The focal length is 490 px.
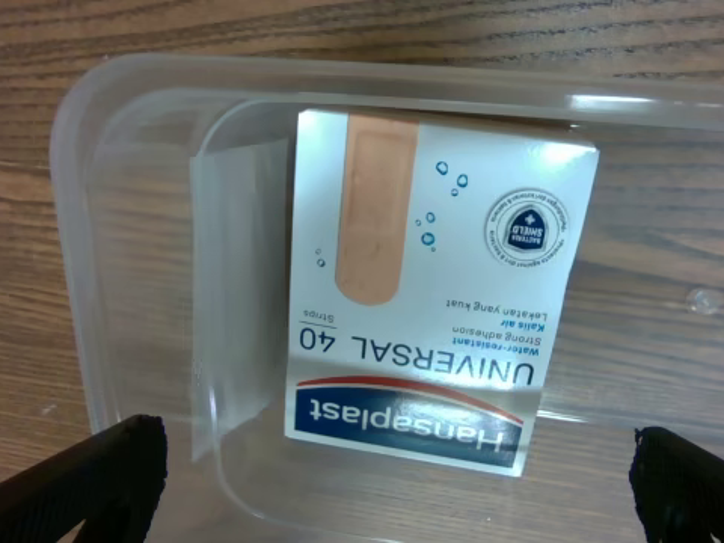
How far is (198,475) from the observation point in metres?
0.239

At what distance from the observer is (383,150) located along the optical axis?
0.423 ft

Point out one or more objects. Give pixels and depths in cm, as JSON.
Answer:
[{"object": "container", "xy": [109, 272], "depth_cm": 20.8}]

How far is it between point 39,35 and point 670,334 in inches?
9.84

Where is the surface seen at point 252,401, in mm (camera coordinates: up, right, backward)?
(-57, -47, -217)

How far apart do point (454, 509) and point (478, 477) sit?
0.022m

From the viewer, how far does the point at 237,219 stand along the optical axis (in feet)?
0.607

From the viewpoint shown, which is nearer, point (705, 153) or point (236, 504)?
point (705, 153)

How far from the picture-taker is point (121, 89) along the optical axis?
0.590 ft

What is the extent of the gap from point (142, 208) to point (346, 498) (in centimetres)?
15.4

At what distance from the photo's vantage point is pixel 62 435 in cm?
24.5

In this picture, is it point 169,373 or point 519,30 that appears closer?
point 519,30

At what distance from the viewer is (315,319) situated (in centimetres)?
15.0

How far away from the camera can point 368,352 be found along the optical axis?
0.151m

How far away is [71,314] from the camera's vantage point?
0.717 ft

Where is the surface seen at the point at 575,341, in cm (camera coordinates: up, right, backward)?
(-2.7, 8.1, -18.0)

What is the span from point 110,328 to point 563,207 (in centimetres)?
18.9

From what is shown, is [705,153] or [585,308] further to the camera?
[585,308]
